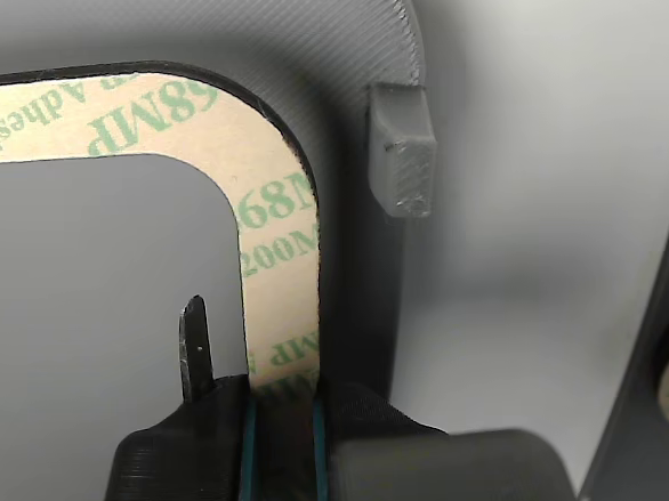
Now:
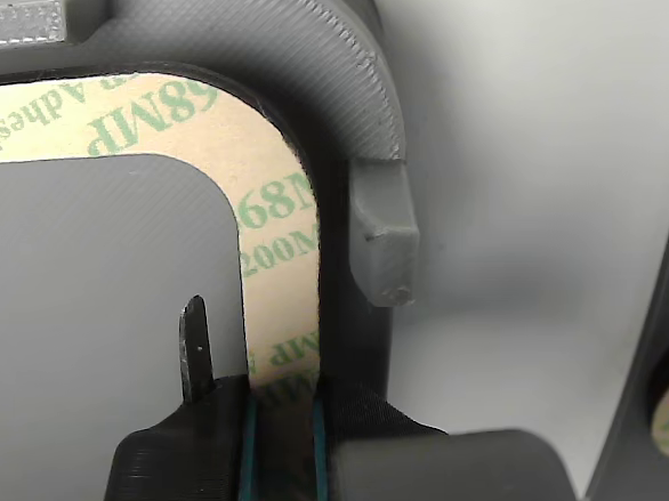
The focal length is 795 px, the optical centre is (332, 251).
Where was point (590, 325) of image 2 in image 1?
[599, 285]
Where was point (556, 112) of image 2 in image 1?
[569, 68]
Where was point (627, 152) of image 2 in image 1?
[637, 112]
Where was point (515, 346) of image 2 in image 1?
[525, 302]
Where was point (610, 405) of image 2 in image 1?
[617, 370]
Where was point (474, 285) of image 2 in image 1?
[486, 237]
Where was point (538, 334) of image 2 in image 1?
[547, 291]
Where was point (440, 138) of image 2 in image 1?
[457, 88]
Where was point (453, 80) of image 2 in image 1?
[471, 32]
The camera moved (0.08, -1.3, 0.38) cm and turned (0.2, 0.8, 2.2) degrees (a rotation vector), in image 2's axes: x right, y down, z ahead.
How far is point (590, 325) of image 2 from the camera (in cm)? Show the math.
Same point in image 1: (599, 285)
Lens distortion: too large to triangulate
Estimated depth ≈ 20.3 cm
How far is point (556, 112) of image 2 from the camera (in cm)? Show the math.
Same point in image 1: (569, 68)
Lens distortion: too large to triangulate
Estimated depth ≈ 17.0 cm
